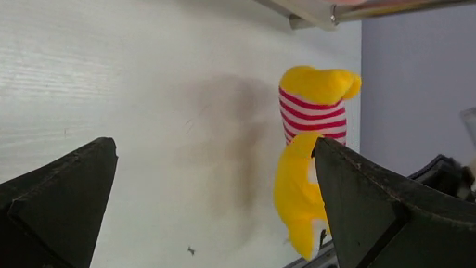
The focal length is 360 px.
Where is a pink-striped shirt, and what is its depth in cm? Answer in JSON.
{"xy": [303, 116], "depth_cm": 34.2}
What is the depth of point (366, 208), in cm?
9.5
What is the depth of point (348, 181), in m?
0.109
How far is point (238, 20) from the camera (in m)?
0.434
